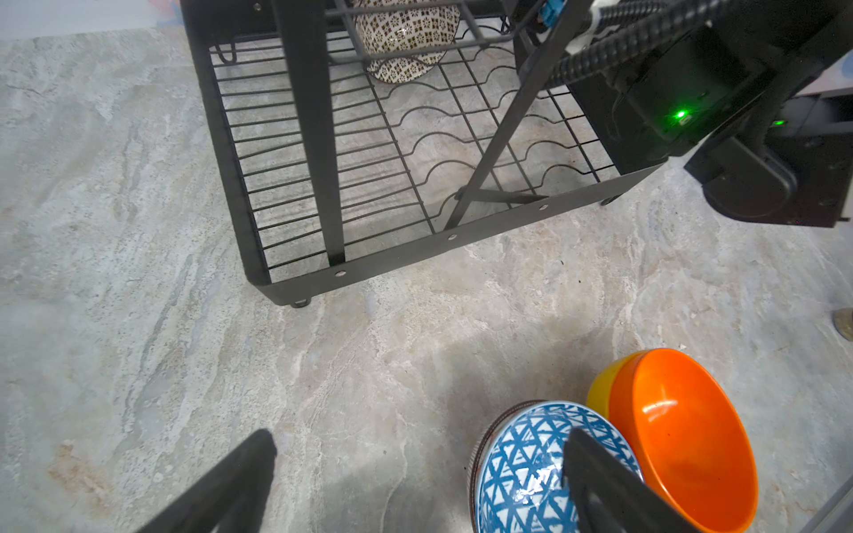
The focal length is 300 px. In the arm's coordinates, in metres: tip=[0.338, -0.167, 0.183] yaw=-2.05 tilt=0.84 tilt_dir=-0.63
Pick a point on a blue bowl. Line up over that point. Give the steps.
Blue bowl: pixel (522, 500)
Spot straight below the gripper: (384, 414)
Error right in the image ≈ 0.079 m
Error up in the image ≈ -0.041 m
Image right, in the arm's axes = (cos(yaw), sin(yaw)) = (cos(-2.05), sin(-2.05)) = (-0.461, -0.887)
Image up, in the arm's axes = (-sin(yaw), cos(yaw)) = (0.887, -0.461)
Move = error right * image right + error up * image up = 0.079 * (-0.461, -0.887) + (-0.041) * (0.887, -0.461) = (-0.073, -0.051) m
Target = tip + move = (0.338, -0.167) + (-0.073, -0.051) = (0.265, -0.218) m
Distance to move = sqrt((-0.073)^2 + (-0.051)^2) = 0.089 m
Already lined up (within 0.02 m)? 0.089 >= 0.02, so no
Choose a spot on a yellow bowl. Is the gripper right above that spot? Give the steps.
Yellow bowl: pixel (602, 385)
Spot straight below the gripper: (384, 414)
Error right in the image ≈ 0.176 m
Error up in the image ≈ 0.019 m
Image right, in the arm's axes = (cos(yaw), sin(yaw)) = (cos(-2.05), sin(-2.05)) = (-0.461, -0.887)
Image up, in the arm's axes = (-sin(yaw), cos(yaw)) = (0.887, -0.461)
Move = error right * image right + error up * image up = 0.176 * (-0.461, -0.887) + 0.019 * (0.887, -0.461) = (-0.064, -0.165) m
Target = tip + move = (0.338, -0.167) + (-0.064, -0.165) = (0.274, -0.332) m
Distance to move = sqrt((-0.064)^2 + (-0.165)^2) = 0.177 m
Lined up (within 0.02 m)? 0.177 >= 0.02, so no
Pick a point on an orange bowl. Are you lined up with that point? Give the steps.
Orange bowl: pixel (676, 419)
Spot straight below the gripper: (384, 414)
Error right in the image ≈ 0.243 m
Error up in the image ≈ -0.006 m
Image right, in the arm's axes = (cos(yaw), sin(yaw)) = (cos(-2.05), sin(-2.05)) = (-0.461, -0.887)
Image up, in the arm's axes = (-sin(yaw), cos(yaw)) = (0.887, -0.461)
Move = error right * image right + error up * image up = 0.243 * (-0.461, -0.887) + (-0.006) * (0.887, -0.461) = (-0.117, -0.213) m
Target = tip + move = (0.338, -0.167) + (-0.117, -0.213) = (0.221, -0.380) m
Distance to move = sqrt((-0.117)^2 + (-0.213)^2) = 0.243 m
Lined up (within 0.02 m)? 0.243 >= 0.02, so no
